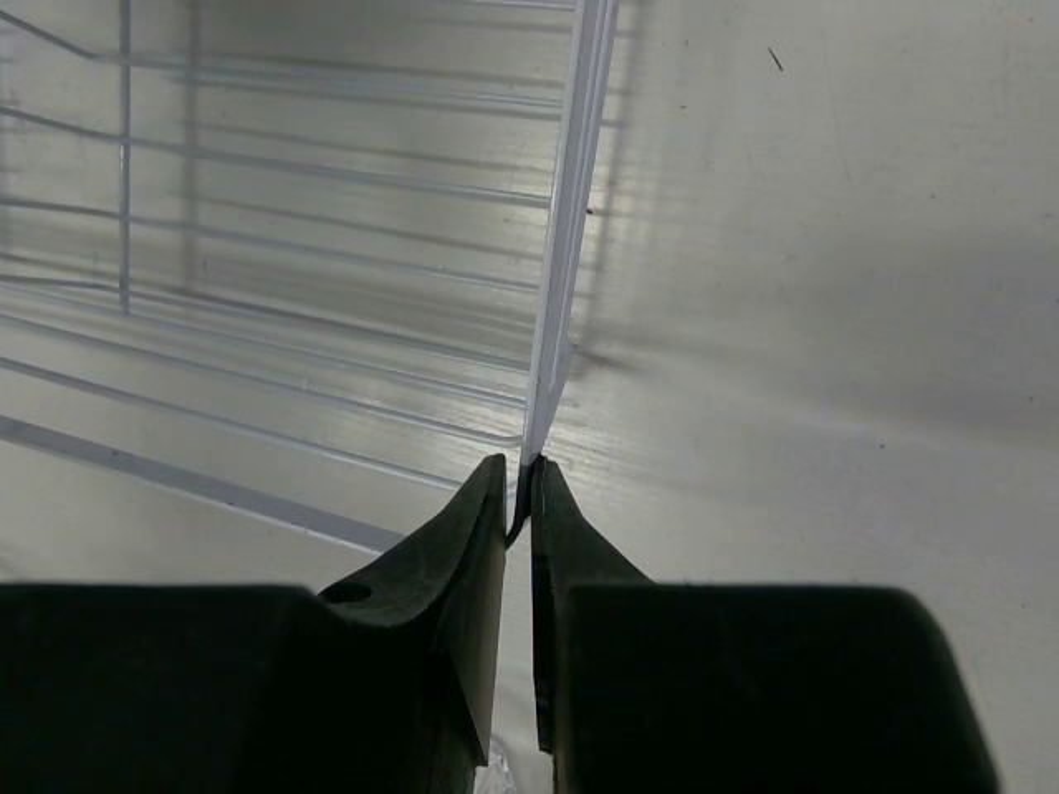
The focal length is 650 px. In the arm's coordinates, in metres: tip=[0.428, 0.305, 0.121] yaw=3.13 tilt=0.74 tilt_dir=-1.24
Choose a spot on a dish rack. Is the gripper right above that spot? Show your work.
Dish rack: pixel (285, 346)
Spot straight below the gripper: (614, 392)
Gap right in the picture ≈ -0.147 m
Gap up in the picture ≈ 0.013 m
Picture right, in the arm's axes = (cos(yaw), sin(yaw)) = (cos(3.13), sin(3.13)) = (-1.000, 0.012)
Picture up, in the arm's axes = (-sin(yaw), cos(yaw)) = (-0.012, -1.000)
Move = gap right × picture right + gap up × picture up = -0.147 × (-1.000, 0.012) + 0.013 × (-0.012, -1.000) = (0.147, -0.015) m
Goal = tip + move = (0.428, 0.305) + (0.147, -0.015) = (0.575, 0.290) m
Length of the move = √(0.147² + (-0.015)²) = 0.148 m
Lined up (within 0.02 m)? 0.148 ≥ 0.02, so no
